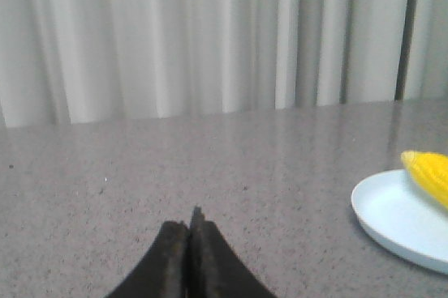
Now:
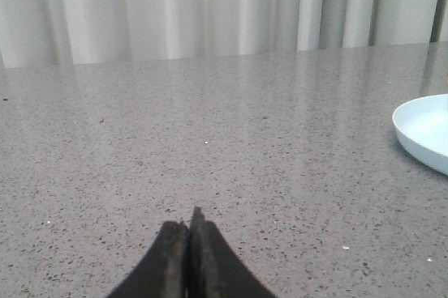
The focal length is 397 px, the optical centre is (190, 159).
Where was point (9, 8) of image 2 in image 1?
[11, 74]
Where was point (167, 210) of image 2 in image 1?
hidden
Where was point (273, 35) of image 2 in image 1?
[254, 94]
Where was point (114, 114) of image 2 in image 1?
[111, 183]
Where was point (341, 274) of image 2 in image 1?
out of view
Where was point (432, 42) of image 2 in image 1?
[397, 100]
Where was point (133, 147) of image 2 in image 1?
[129, 221]
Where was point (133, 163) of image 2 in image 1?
[130, 239]
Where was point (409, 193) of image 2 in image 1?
[361, 271]
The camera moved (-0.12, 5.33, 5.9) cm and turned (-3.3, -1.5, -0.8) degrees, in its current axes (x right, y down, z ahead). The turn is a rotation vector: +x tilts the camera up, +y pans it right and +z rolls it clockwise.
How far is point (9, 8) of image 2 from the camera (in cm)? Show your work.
Same point in image 1: (11, 74)
Lens distortion: small
With the camera's turn undone = (11, 74) rotated by (3.3, 1.5, 0.8) degrees = (22, 48)
Parallax in y = 48 - 8 = 40 px
Pixels from centre = 48 - 159 = -111 px
Depth = (focal length * move down - pixels from centre * move ahead) / parallax = (397 * 5.33 - (-111) * 5.9) / 40 = (2116.01 - (-654.9)) / 40 = 2770.91 / 40 = 69.3 cm
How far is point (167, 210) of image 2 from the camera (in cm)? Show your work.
Same point in image 1: hidden, so can't triangulate
Depth ≈ 27.7 cm
